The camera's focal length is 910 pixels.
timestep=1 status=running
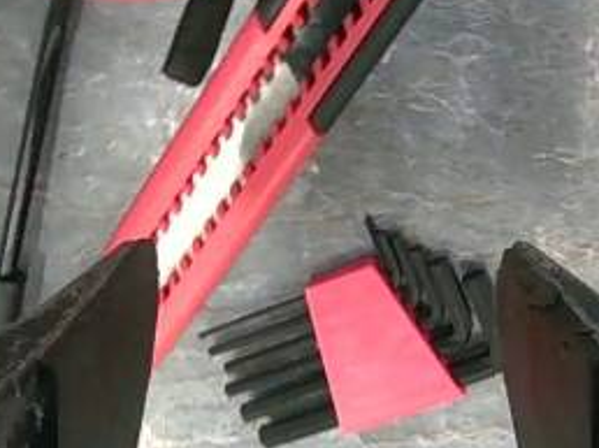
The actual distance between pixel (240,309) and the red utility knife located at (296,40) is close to 0.07 metres.
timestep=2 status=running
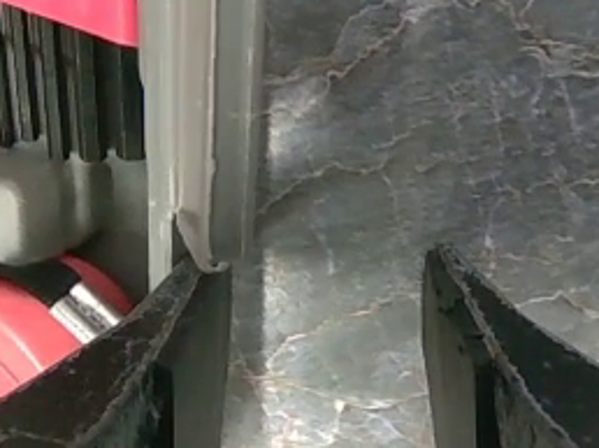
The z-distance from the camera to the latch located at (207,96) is 0.12 metres.
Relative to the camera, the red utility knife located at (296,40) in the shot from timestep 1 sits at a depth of 0.16 metres.
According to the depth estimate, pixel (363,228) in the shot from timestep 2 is 0.15 metres from the camera.
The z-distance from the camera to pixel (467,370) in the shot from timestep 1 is 0.19 metres.
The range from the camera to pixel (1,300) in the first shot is 0.20 metres.
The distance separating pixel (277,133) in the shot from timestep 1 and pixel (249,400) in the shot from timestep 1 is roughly 0.07 metres.
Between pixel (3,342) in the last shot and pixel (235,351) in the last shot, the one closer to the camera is pixel (3,342) in the last shot.
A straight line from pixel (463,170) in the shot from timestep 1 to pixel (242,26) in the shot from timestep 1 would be 0.05 metres long.
